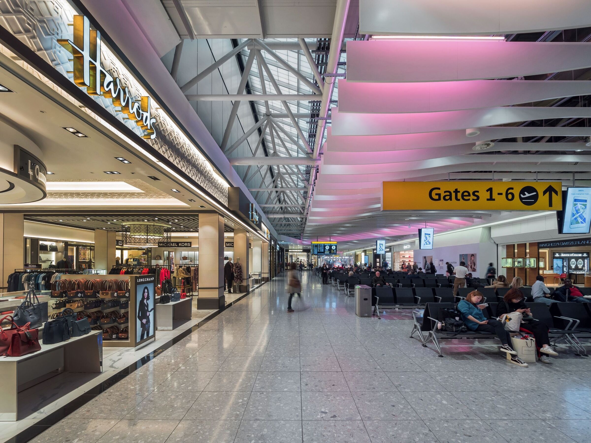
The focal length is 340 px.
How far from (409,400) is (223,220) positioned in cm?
990

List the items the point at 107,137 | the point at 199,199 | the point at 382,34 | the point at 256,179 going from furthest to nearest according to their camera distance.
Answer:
the point at 256,179
the point at 199,199
the point at 107,137
the point at 382,34

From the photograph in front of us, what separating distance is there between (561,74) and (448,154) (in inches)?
98.3

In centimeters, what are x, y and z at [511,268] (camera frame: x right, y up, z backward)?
(1172, -256, -1844)

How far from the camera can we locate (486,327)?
611cm

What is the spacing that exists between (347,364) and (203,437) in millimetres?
2800

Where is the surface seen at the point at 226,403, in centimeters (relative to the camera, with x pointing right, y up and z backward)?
(-81, -215, -400)

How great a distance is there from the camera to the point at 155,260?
2241cm

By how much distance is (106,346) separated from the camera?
657 centimetres

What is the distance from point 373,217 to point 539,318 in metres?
12.9

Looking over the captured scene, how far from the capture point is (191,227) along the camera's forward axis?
19.3 metres

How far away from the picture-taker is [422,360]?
224 inches

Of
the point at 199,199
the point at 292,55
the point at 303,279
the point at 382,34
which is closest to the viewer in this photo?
the point at 382,34

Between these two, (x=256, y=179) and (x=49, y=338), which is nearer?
(x=49, y=338)

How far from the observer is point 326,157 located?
28.3 feet

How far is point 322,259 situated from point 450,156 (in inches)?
2215

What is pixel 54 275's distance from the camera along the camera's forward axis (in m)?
7.97

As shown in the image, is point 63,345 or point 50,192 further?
point 50,192

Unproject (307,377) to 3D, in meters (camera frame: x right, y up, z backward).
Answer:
(0.18, -2.23, -4.83)

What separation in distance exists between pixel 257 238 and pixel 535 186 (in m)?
19.5

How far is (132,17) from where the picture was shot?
13.8 ft

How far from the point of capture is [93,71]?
124 inches

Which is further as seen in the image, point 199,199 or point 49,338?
point 199,199
